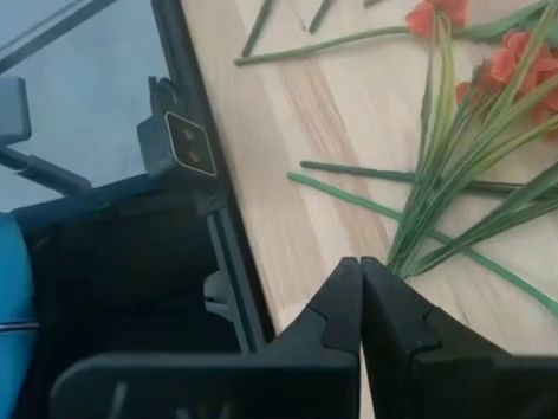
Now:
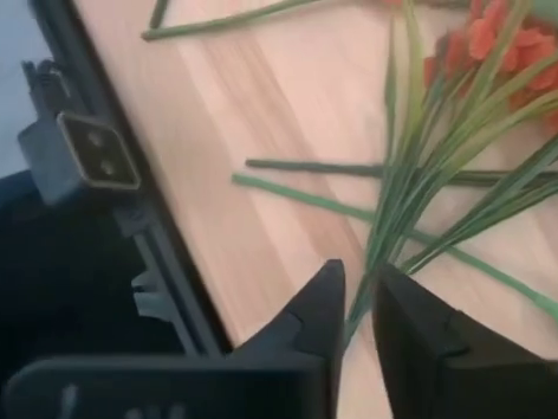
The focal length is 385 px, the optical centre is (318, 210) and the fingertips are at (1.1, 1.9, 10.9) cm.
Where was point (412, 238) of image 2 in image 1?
[433, 238]
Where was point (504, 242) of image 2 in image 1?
[525, 250]
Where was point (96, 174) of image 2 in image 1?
[185, 160]
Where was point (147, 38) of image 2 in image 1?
[237, 64]
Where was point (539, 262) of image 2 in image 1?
out of view
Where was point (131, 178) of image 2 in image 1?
[211, 167]
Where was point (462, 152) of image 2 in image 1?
[480, 161]
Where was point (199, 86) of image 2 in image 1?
[272, 102]
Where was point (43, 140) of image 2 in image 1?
[153, 130]
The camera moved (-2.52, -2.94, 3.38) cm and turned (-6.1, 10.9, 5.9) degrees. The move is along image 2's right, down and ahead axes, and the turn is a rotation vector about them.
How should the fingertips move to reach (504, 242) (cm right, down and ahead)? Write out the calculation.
In image 1: (525, 250)
Lens distortion: small
With the camera's turn undone = (525, 250) rotated by (6.1, -10.9, -5.9) degrees = (439, 191)
Parallax in x = 439 − 504 = -65 px
Pixels from centre = 439 − 318 = 121 px
Depth = (focal length × move right − pixels from centre × move ahead) / parallax = (385 × (-2.52) − 121 × 3.38) / (-65) = (-970.2 − 408.98) / (-65) = -1379.18 / (-65) = 21.2 cm
Right of the camera = (x − centre x) × depth / focal length = (504 − 318) × 21.2 / 385 = 10.2 cm
Down from the camera = (y − centre y) × depth / focal length = (242 − 210) × 21.2 / 385 = 1.8 cm
From the fingertips = (right, down, depth) − fingertips = (10.2, 1.8, 21.2) − (1.1, 1.9, 10.9) = (9.1, -0.1, 10.3) cm
Between the fingers? no
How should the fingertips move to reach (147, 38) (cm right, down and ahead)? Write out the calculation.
In image 1: (237, 64)
Lens distortion: small
With the camera's turn undone = (237, 64) rotated by (6.1, -10.9, -5.9) degrees = (131, 17)
Parallax in y = 17 − 38 = -21 px
Pixels from centre = 17 − 210 = -193 px
Depth = (focal length × move down − pixels from centre × move ahead) / parallax = (385 × (-2.94) − (-193) × 3.38) / (-21) = (-1131.9 − (-652.34)) / (-21) = -479.56 / (-21) = 22.8 cm
Right of the camera ≈ -10.3 cm
Down from the camera ≈ -10.3 cm
From the fingertips = (right, down, depth) − fingertips = (-10.3, -10.3, 22.8) − (1.1, 1.9, 10.9) = (-11.4, -12.2, 11.9) cm
Between the fingers? no
